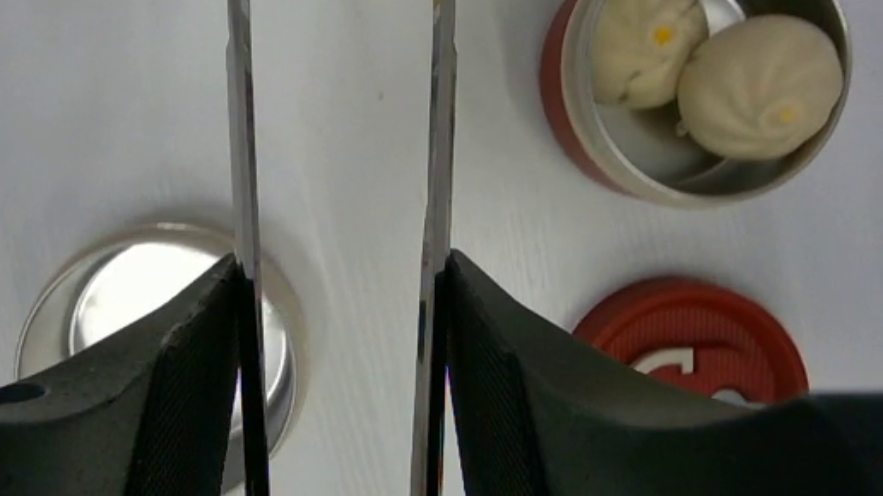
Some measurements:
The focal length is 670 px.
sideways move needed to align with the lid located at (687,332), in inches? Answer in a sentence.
I need to move sideways to line up with the lid located at (687,332), and the move is 6.4 in right.
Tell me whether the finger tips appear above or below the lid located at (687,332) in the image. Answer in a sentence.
In the image, the finger tips are above the lid located at (687,332).
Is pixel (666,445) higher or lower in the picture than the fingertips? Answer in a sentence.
In the picture, pixel (666,445) appears lower than the fingertips.
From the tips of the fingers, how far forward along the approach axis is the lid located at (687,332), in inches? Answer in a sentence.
For the fingertips to be even with the lid located at (687,332), the arm must advance 2.5 in.
